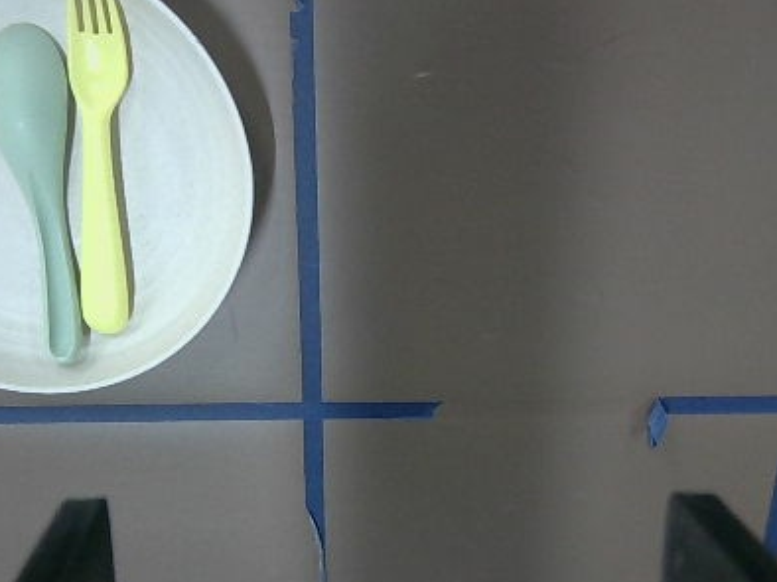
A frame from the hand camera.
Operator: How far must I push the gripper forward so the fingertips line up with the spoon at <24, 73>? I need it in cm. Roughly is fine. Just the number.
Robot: 24
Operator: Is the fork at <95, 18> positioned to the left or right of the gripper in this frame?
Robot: left
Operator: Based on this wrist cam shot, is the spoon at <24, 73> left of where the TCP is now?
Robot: Yes
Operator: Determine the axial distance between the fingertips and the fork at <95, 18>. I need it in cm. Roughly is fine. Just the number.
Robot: 24
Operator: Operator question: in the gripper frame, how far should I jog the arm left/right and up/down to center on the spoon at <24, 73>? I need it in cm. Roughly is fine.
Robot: 14 to the left, 8 up
